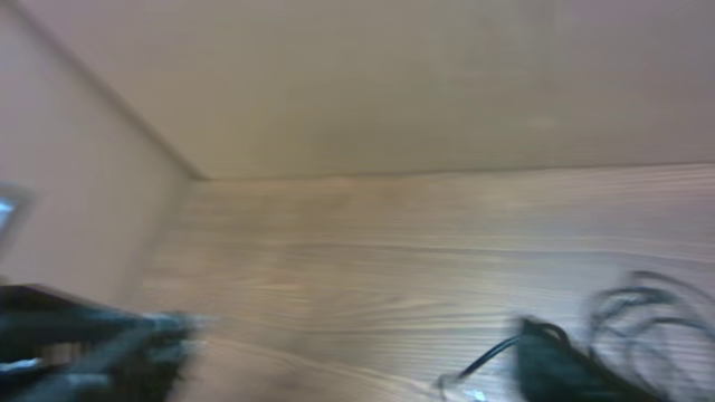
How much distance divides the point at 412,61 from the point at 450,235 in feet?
0.96

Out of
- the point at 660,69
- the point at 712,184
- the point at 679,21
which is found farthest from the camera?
the point at 712,184

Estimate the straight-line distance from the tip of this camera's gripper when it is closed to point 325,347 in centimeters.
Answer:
55.3

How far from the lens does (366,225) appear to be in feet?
2.33

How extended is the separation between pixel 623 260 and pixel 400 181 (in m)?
0.39

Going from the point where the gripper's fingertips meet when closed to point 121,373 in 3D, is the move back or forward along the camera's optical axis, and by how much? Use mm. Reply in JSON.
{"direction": "back", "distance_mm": 30}

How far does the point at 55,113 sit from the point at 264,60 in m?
0.48

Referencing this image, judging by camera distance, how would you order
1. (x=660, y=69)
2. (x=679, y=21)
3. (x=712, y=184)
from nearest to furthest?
1. (x=679, y=21)
2. (x=660, y=69)
3. (x=712, y=184)

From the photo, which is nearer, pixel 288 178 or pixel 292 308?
pixel 292 308

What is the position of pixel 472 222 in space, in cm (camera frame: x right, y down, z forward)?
(20.3, 4.1, 62.6)

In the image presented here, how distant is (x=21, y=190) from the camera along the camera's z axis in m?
0.69

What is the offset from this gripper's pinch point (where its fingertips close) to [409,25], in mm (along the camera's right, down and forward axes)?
(73, -264, 381)

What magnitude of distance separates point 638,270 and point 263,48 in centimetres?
63.2

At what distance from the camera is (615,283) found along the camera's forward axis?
0.49m

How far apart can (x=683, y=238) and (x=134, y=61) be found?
3.045 ft

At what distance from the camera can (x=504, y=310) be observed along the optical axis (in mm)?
527

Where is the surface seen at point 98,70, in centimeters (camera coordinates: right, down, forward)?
(-50.8, -25.6, 71.5)

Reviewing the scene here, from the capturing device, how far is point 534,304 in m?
0.52

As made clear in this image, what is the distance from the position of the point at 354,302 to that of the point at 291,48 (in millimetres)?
427

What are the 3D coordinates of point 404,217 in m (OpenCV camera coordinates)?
(0.096, 0.034, 0.686)

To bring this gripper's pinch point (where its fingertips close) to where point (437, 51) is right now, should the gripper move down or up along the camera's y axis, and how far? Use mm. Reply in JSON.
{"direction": "up", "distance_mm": 238}

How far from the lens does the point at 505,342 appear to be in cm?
50.4

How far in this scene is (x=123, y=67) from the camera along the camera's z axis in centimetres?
68.9

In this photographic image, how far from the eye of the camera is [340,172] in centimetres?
80.2

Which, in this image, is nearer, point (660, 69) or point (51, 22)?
point (660, 69)

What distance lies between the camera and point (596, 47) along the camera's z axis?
1.444 ft

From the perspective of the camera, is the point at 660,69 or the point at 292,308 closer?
the point at 660,69
